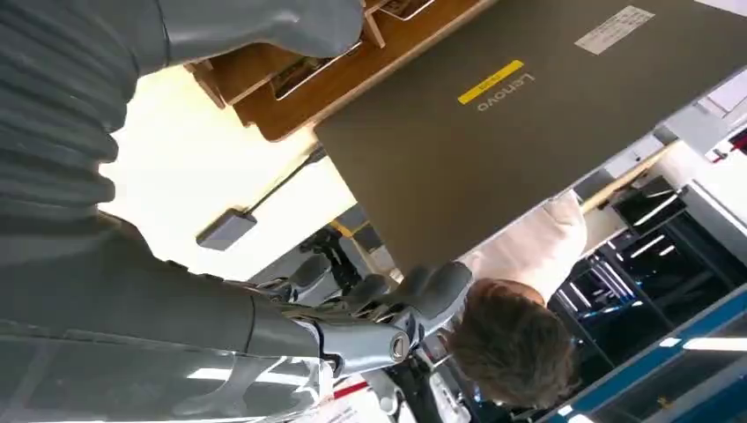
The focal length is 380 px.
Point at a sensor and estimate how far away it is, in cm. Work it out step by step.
Pixel: (228, 229)
Edge pixels: (205, 247), (245, 214)
Size in pixels = sqrt((245 - 205)^2 + (247 - 214)^2) = 52 px
Actual size: about 7.3 cm
Distance = focal length * actual size / size in pixels = 380 * 7.3 / 52 = 53.3 cm
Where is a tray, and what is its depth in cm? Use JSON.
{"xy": [292, 88], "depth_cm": 20.8}
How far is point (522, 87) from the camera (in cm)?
36.2
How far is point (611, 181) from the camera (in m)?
2.292
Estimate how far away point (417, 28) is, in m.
0.247
